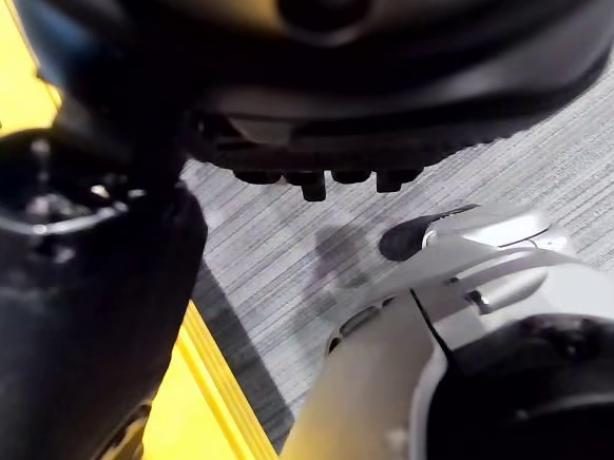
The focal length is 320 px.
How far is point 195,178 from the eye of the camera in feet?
2.425

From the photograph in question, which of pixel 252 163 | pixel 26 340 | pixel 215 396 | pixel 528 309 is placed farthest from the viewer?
pixel 215 396

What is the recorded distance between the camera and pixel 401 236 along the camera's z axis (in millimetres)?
637

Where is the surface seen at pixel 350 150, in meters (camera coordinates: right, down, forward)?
(0.008, -0.015, 0.061)

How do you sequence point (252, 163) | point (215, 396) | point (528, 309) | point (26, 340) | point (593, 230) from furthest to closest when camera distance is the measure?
point (593, 230) → point (215, 396) → point (528, 309) → point (252, 163) → point (26, 340)

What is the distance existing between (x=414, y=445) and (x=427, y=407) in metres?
0.010

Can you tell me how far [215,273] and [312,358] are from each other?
0.279 meters

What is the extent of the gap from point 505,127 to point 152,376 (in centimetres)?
8.5

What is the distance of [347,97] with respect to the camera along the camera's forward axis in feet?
0.151

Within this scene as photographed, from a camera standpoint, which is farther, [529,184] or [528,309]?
[529,184]

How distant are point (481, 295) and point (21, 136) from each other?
12.3 centimetres

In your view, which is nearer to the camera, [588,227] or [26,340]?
[26,340]

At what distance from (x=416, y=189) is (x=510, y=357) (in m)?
0.586

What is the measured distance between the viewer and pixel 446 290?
4.76 inches

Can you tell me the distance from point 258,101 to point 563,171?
71.8cm

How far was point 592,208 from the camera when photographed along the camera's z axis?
57.1 centimetres

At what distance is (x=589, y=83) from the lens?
66 mm

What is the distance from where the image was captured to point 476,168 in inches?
24.12

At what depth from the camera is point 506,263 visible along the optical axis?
0.399ft

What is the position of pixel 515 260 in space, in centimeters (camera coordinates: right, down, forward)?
(7.9, 1.2, 12.3)

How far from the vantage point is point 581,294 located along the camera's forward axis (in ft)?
0.336

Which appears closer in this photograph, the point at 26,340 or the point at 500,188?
the point at 26,340

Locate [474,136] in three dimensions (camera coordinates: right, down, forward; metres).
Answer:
(0.033, -0.018, 0.065)
